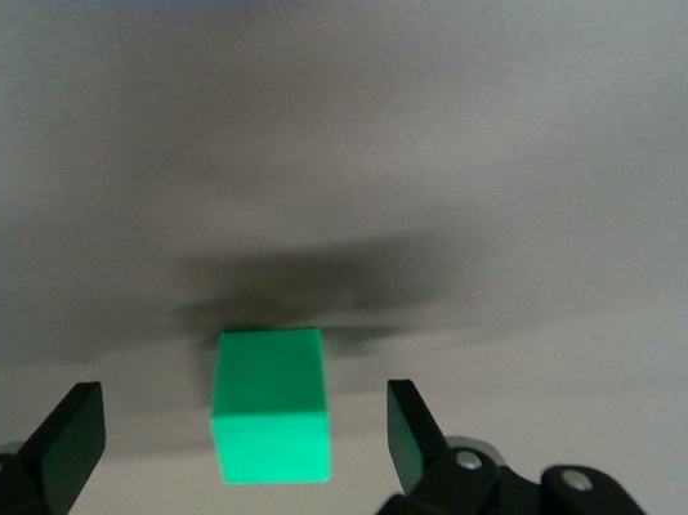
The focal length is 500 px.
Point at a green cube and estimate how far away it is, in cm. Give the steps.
Pixel: (271, 424)
Opposite edges: (267, 331), (272, 481)
Apparent size = √((272 - 267)² + (481 - 331)²) = 150 px
Actual size ≈ 4.8 cm
Depth = focal length · actual size / apparent size = 500 · 4.8 / 150 = 16.0 cm
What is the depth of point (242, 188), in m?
0.148
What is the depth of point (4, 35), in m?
0.124
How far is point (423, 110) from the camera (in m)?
0.136
